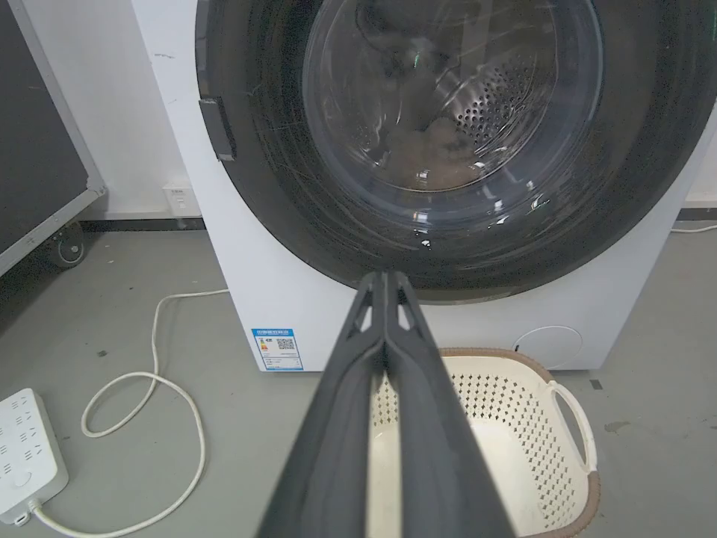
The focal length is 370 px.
Input: Which has the lower depth value, the spot at pixel 476,149 or the spot at pixel 151,189?
Output: The nearer one is the spot at pixel 476,149.
Input: Is the spot at pixel 28,422 more in the foreground than the spot at pixel 481,282? (yes/no)
Output: No.
Input: Can you measure the spot at pixel 476,149 to the spot at pixel 591,39, in cm?
Output: Roughly 15.2 cm.
Input: How far away from the viewer does the spot at pixel 515,431 sit, in cm?
Output: Roughly 54.8 cm.
Input: From the camera's point of view, is the spot at pixel 591,39 more than 50 cm away? (yes/no)
Output: No.
Input: Between the spot at pixel 515,431 and the spot at pixel 28,422, how far is it, in cm?
Output: Straight line: 81.5 cm.
Input: i need the depth for the spot at pixel 583,32
Answer in cm.
Output: About 32.1 cm from the camera.
